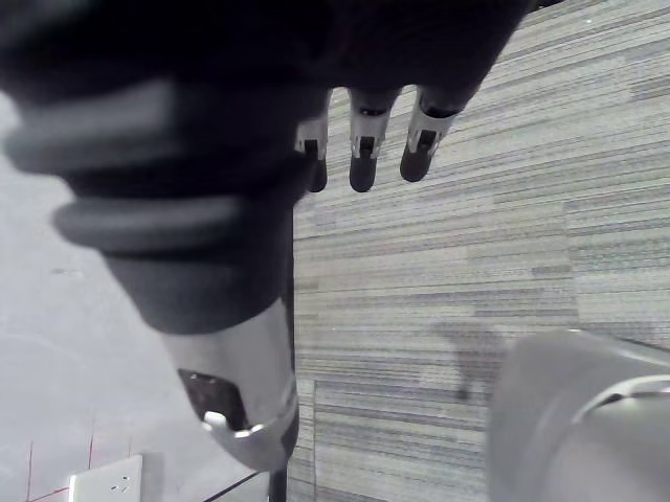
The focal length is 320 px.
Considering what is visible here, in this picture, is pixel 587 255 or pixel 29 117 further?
pixel 587 255

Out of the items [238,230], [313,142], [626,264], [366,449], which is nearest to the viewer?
[238,230]

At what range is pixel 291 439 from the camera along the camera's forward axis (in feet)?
0.326

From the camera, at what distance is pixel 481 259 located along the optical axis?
62.3 centimetres

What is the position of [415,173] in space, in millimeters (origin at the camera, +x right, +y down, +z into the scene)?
(48, -49, 173)

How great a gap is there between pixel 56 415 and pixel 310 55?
51.9 centimetres

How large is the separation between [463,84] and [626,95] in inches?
29.48

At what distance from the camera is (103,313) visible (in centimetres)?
44.6

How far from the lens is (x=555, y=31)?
0.642 meters

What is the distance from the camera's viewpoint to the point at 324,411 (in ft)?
2.307

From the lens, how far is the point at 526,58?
66.9 centimetres

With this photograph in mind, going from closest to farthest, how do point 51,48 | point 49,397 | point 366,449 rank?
point 51,48
point 49,397
point 366,449

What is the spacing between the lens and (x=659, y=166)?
0.516 m

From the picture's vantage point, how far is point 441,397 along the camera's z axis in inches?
23.53

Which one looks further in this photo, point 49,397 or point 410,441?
point 410,441

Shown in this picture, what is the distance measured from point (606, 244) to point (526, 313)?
0.565 ft

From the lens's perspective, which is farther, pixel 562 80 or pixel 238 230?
pixel 562 80

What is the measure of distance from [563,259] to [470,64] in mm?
620

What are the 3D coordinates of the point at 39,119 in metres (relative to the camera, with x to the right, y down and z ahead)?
(-0.043, -0.021, 0.046)

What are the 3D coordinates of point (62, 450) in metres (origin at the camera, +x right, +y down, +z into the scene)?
(-0.326, 0.232, 0.380)

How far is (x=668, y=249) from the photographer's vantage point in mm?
487

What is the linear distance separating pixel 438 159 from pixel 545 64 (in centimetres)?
27.7

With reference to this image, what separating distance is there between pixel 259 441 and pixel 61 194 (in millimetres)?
500
